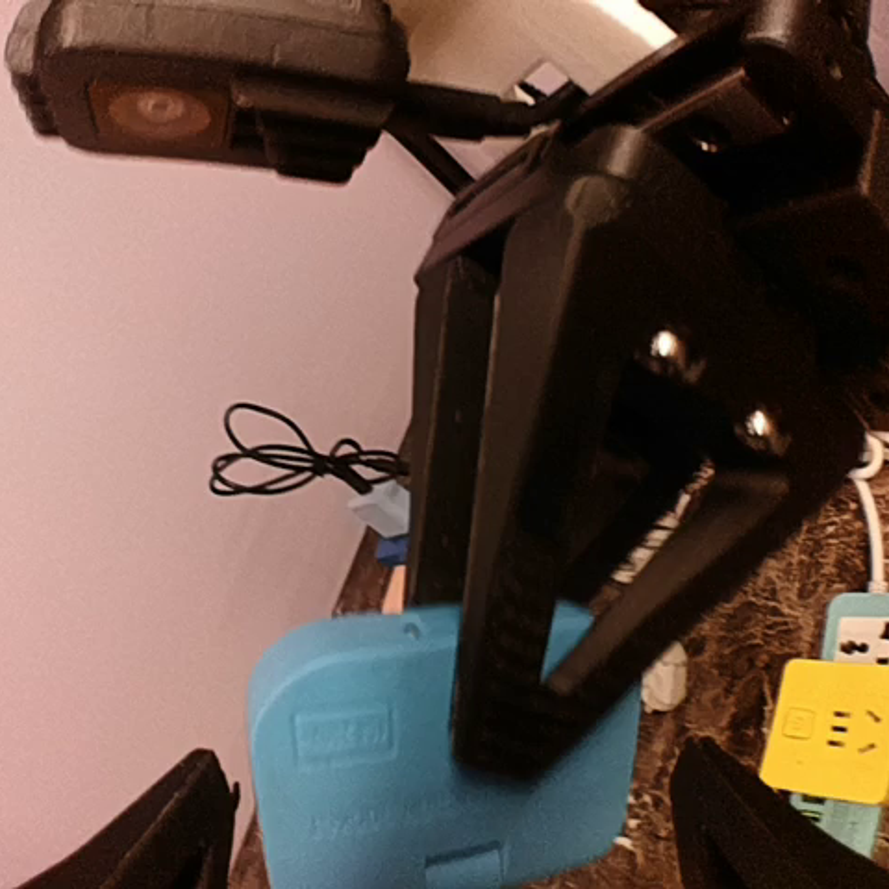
Looking from the camera, where would a wedge on the teal power strip at x=869, y=625 stop it from drifting sideways into the blue extension socket at x=367, y=801, left or right?
left
With depth measured from the camera, does `depth(the teal power strip at x=869, y=625) < depth(the blue extension socket at x=367, y=801)` hold?
no
Sorting objects by depth in ascending order, with depth measured from the camera, which comes first, the blue extension socket at x=367, y=801 or the teal power strip at x=869, y=625?
the blue extension socket
If this photo were turned upside down, would the blue extension socket at x=367, y=801 show up to the left or right of the teal power strip at x=869, y=625?
right
